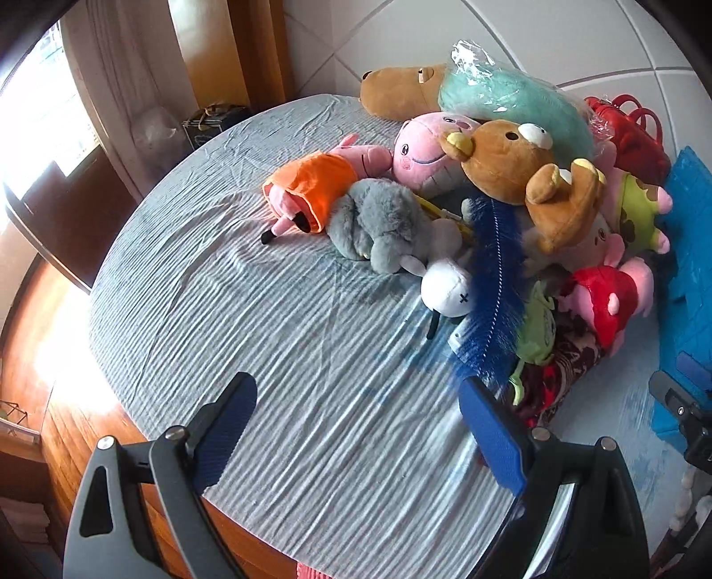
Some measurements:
pixel <282, 310> compared to pixel <544, 414>, nearer	Pixel <544, 414>
point-to-point distance pixel <282, 310>–pixel <196, 432>	0.262 m
further back: pixel <196, 432> or pixel <480, 297>	Pixel <480, 297>
Distance (pixel <480, 297>, pixel <544, 414>)	0.153 m
range to pixel <520, 164>	0.217 m
estimated depth of pixel <255, 257>	0.364 m
depth of pixel <480, 241>	0.273 m
straight-line distance pixel <520, 164> to pixel <480, 241>	0.099 m
